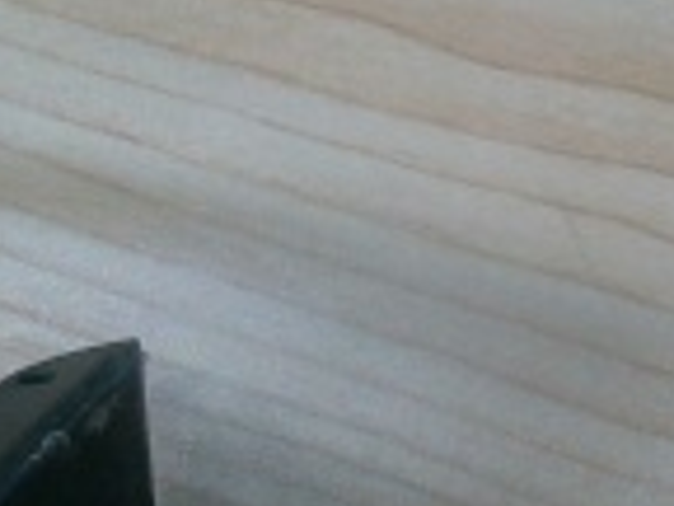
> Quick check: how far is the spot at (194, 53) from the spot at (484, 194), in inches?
approximately 1.7 in
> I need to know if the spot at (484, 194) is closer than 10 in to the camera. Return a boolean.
true
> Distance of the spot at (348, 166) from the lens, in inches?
approximately 5.1 in
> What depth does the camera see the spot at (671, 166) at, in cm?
approximately 12.5 cm
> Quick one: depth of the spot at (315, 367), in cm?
approximately 11.4 cm
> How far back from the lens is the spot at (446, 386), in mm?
approximately 111 mm
